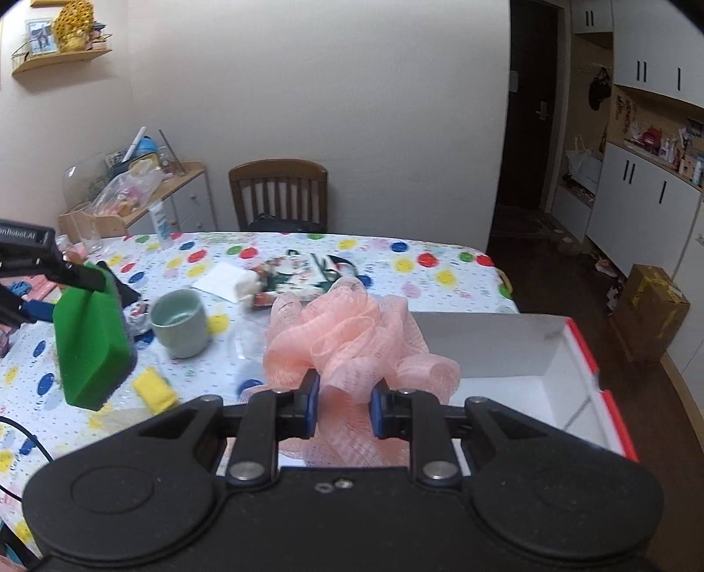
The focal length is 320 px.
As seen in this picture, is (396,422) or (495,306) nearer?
(396,422)

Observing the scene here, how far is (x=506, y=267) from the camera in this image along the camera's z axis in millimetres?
2018

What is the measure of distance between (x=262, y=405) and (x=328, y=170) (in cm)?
134.7

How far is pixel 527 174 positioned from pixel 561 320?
294.1 cm

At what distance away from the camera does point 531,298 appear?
1.748 m

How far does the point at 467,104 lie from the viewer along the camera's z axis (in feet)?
3.510

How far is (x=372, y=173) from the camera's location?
4.251 ft

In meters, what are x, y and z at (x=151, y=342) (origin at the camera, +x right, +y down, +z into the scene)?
(-0.322, 0.070, 0.476)

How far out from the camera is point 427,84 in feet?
3.419

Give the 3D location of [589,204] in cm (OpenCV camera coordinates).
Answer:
(196.9, -76.9, 202.2)

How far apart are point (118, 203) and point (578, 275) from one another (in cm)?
268.6

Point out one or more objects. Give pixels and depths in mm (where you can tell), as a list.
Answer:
- wooden chair (280, 194): 1371 mm
- pink mesh bath pouf (352, 343)
- cardboard box (651, 308)

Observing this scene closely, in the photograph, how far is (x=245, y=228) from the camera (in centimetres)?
145.7

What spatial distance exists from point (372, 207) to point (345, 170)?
0.667ft

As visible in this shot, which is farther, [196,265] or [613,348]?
[613,348]

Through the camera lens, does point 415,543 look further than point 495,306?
No

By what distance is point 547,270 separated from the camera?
6.544 feet

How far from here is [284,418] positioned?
0.088 meters
